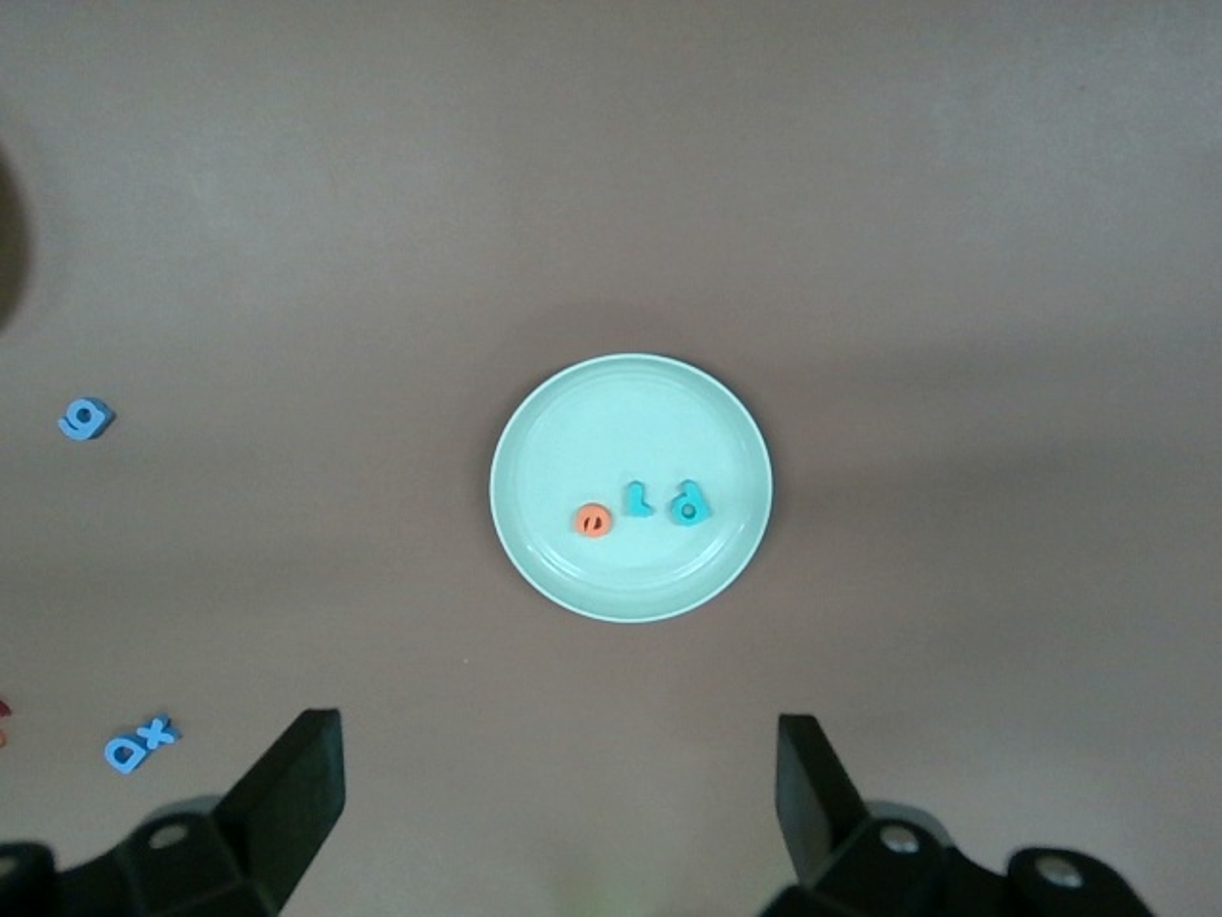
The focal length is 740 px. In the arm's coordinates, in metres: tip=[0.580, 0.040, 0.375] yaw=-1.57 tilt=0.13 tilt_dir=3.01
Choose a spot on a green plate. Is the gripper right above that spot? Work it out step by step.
Green plate: pixel (611, 423)
Spot straight below the gripper: (603, 416)
Offset right in the picture ≈ 0.006 m
Offset up in the picture ≈ -0.005 m
Picture right, in the arm's axes = (cos(yaw), sin(yaw)) = (cos(-1.57), sin(-1.57)) = (0.001, -1.000)
Picture up, in the arm's axes = (-sin(yaw), cos(yaw)) = (1.000, 0.001)
Move = offset right × picture right + offset up × picture up = 0.006 × (0.001, -1.000) + (-0.005) × (1.000, 0.001) = (-0.005, -0.006) m
New position = tip + move = (0.580, 0.040) + (-0.005, -0.006) = (0.575, 0.034) m
Length of the move = √((-0.005)² + (-0.006)²) = 0.008 m
Lined up (within 0.02 m)? 0.008 < 0.02, so yes
